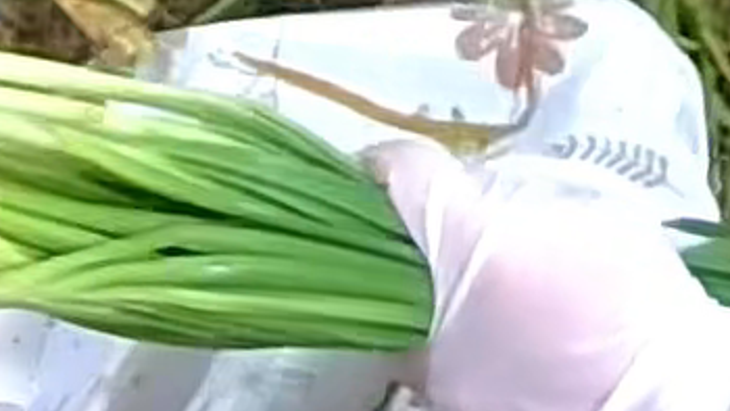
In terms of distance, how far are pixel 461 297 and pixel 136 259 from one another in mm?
92

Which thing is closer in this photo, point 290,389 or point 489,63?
point 290,389

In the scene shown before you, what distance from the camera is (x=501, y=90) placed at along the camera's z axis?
63.2 centimetres

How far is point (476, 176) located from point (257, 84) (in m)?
0.246

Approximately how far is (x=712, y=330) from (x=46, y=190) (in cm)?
18.5

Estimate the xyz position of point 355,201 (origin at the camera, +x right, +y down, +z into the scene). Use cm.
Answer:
(-0.3, -0.1, 39.8)

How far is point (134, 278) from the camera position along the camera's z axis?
357 mm

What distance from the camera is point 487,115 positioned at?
637 millimetres

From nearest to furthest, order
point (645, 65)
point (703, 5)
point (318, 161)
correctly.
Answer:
point (318, 161) → point (645, 65) → point (703, 5)

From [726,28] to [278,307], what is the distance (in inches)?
26.86

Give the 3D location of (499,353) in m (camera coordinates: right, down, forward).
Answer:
(0.037, 0.041, 0.391)

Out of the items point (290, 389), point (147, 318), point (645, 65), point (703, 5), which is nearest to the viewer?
point (147, 318)

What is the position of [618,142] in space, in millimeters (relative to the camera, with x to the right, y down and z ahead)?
(107, -26, 607)

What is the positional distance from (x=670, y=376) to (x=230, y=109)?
0.140 metres

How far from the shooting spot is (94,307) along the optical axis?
0.356m

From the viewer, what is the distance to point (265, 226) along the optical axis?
1.257ft

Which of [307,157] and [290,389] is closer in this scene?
[307,157]

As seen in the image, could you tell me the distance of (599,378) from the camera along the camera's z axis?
1.263 ft

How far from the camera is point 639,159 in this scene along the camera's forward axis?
60.6cm

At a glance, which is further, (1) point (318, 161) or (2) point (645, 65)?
(2) point (645, 65)

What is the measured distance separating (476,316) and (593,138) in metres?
0.233

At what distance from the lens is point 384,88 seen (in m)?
0.640

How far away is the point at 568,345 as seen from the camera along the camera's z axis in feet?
1.264
